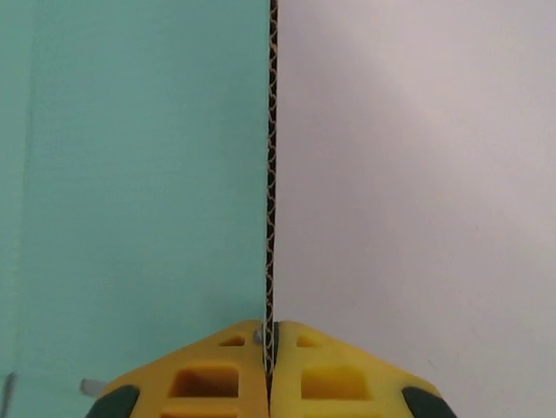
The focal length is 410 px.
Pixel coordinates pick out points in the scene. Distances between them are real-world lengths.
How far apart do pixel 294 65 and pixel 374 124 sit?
0.06 metres

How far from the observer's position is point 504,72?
293mm

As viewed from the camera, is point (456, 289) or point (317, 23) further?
point (317, 23)

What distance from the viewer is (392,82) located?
0.26m

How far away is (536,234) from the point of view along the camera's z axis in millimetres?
250

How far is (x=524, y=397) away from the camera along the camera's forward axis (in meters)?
0.21

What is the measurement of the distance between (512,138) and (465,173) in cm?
5.4

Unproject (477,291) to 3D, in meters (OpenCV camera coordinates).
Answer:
(0.109, 0.045, 0.224)

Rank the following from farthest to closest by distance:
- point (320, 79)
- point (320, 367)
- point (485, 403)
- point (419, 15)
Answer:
point (419, 15) → point (320, 79) → point (485, 403) → point (320, 367)

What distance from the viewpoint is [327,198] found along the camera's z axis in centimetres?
21.7

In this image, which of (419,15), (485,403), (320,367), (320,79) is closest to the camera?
(320,367)

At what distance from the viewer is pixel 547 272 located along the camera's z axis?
0.24 metres

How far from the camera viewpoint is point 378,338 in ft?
0.66

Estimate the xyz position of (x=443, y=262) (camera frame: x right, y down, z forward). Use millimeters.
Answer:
(90, 29, 224)

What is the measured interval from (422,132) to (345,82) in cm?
5.7

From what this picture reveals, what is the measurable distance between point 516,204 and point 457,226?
51mm

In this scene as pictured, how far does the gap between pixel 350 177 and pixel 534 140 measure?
14.9 centimetres

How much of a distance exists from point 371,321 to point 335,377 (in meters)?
0.14

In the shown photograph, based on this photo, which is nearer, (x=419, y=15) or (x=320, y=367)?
(x=320, y=367)

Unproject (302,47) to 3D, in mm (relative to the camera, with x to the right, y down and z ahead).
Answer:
(15, -100, 247)

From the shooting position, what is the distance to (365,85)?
25.1cm

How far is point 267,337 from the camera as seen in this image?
83 mm

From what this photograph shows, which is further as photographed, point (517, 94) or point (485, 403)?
point (517, 94)
